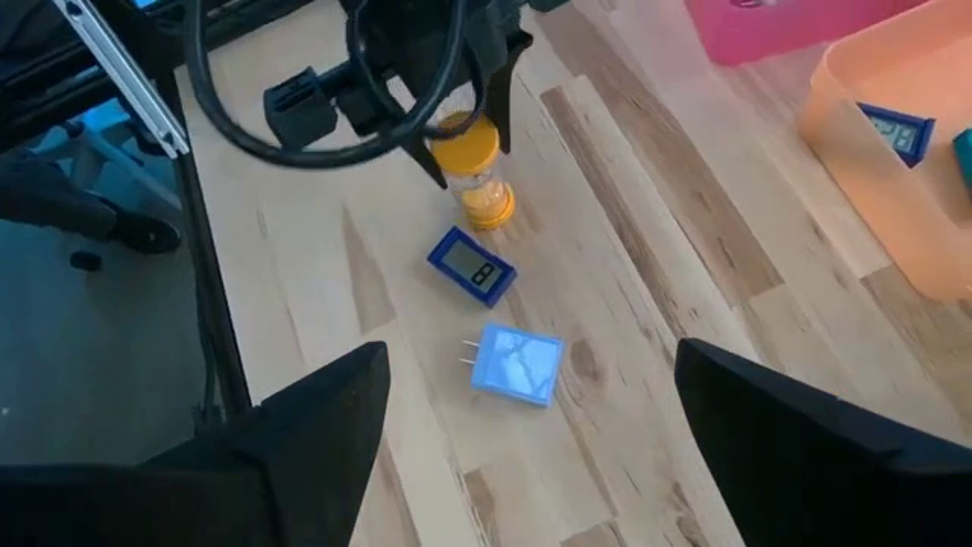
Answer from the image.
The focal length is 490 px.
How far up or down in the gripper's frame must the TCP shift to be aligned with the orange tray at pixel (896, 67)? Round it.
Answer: Up by 7 cm.
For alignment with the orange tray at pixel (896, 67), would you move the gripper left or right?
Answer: Right.
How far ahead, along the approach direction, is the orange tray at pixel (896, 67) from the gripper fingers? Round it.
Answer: Approx. 31 cm.
